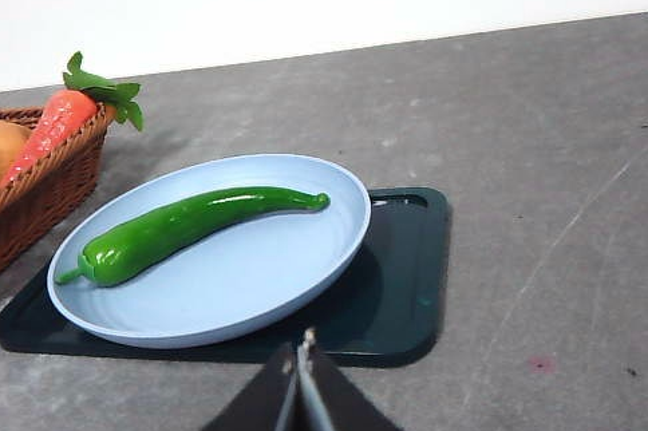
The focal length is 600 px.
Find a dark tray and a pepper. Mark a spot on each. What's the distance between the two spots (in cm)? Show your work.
Dark tray: at (394, 284), depth: about 33.7 cm
Pepper: at (189, 229), depth: about 39.3 cm
Gap across the image: about 12.9 cm
Depth gap = 39.3 - 33.7 = 5.6 cm
Straight-line distance = sqrt(gap across the image^2 + depth gap^2) = sqrt(12.9^2 + 5.6^2) = 14.1 cm
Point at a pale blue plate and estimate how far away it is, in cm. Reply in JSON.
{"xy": [260, 312], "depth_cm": 29.6}
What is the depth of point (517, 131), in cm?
46.8
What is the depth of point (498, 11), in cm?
66.6
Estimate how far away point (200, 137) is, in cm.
58.4
